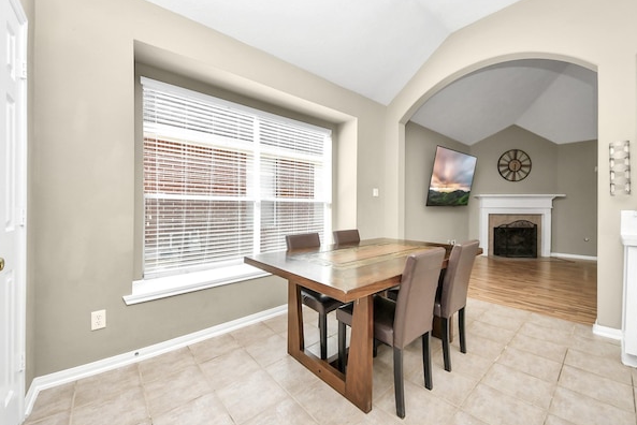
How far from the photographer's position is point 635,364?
2034 mm

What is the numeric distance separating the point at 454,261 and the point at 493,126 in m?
5.50

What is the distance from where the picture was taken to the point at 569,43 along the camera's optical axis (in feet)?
8.57

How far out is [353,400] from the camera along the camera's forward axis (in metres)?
1.61

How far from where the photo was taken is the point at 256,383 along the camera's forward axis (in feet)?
5.86

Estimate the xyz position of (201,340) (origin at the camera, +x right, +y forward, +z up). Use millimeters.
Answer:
(-998, 2298, -1085)

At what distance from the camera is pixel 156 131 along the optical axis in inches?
90.6

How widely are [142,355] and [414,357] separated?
205 centimetres

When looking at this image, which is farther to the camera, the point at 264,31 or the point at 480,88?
the point at 480,88

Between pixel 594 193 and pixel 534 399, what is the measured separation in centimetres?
617

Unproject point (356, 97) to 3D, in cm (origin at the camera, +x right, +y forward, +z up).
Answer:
(48, 357, 152)

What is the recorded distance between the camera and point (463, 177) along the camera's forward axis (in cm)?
578

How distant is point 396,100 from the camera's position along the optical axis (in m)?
3.93

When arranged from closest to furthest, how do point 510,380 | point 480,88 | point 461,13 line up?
1. point 510,380
2. point 461,13
3. point 480,88

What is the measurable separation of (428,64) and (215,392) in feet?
13.6

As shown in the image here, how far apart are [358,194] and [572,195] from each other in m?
5.45

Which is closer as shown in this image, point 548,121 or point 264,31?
point 264,31

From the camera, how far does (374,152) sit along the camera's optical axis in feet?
12.7

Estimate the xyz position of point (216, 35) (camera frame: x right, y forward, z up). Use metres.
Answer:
(-0.89, 2.29, 1.53)

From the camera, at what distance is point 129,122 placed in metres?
1.90

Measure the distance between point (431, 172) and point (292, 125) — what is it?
3226 millimetres

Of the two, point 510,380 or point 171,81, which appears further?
point 171,81

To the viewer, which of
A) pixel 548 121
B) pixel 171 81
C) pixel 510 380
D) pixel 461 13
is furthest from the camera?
pixel 548 121
